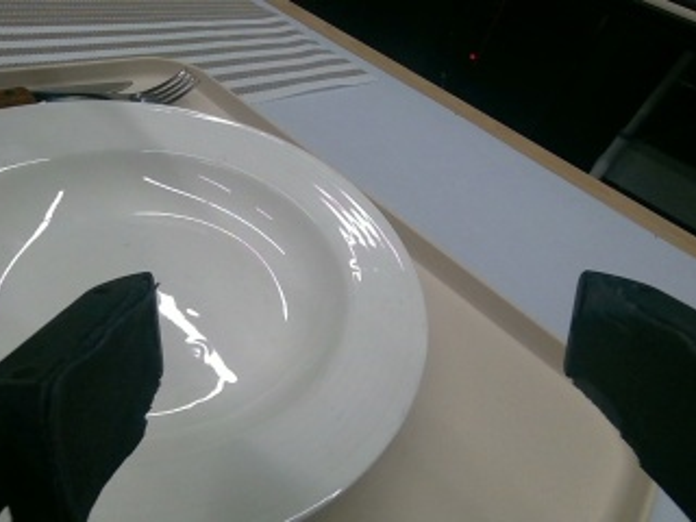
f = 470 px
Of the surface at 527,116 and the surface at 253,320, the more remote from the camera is the surface at 527,116.
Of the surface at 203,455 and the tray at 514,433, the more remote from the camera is the tray at 514,433.
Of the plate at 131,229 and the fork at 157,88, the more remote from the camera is the fork.
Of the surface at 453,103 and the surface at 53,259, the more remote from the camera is the surface at 453,103.
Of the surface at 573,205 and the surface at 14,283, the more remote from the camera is the surface at 573,205.
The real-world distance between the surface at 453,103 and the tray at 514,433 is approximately 38.2 centimetres.
